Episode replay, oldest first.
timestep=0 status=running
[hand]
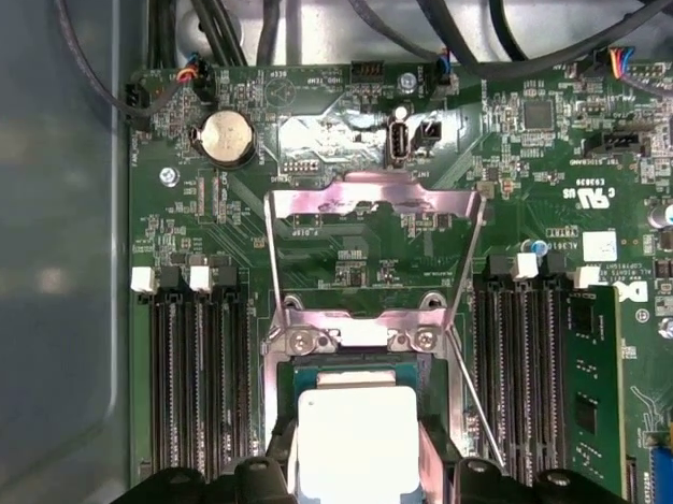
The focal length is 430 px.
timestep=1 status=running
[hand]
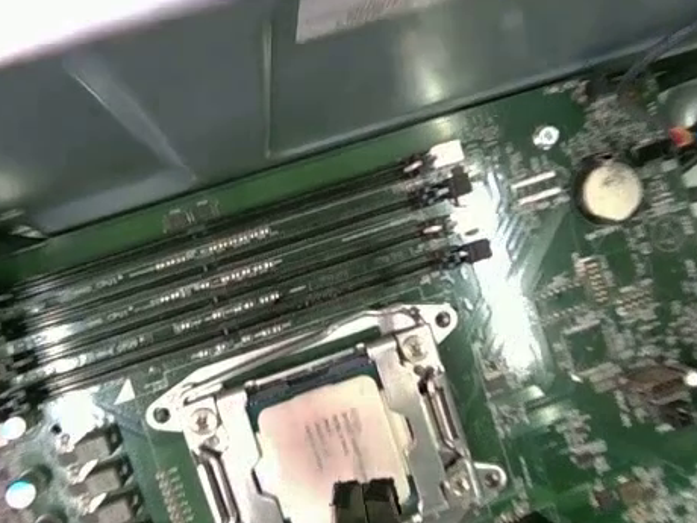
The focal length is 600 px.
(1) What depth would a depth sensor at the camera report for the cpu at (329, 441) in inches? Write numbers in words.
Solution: Seven inches.
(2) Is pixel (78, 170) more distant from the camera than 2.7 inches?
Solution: Yes.
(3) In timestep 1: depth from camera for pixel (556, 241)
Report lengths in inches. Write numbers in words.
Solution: Eight inches.
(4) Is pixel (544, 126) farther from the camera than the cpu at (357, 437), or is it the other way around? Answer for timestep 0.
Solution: Pixel (544, 126).
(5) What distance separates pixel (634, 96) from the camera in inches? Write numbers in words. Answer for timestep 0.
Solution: Seven inches.
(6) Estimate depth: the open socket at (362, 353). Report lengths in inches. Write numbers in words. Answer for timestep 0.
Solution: Six inches.
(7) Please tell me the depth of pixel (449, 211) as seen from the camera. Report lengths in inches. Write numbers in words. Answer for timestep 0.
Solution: Seven inches.
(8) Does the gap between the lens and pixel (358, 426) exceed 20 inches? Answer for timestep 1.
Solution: No.
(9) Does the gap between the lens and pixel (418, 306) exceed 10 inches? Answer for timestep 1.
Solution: No.
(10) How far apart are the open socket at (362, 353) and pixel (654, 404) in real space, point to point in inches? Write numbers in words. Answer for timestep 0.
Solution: Five inches.
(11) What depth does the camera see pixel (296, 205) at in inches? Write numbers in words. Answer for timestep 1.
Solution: Seven inches.
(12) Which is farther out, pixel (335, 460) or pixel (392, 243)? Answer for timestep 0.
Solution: Pixel (392, 243).
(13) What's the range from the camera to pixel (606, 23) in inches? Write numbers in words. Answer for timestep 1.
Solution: Six inches.
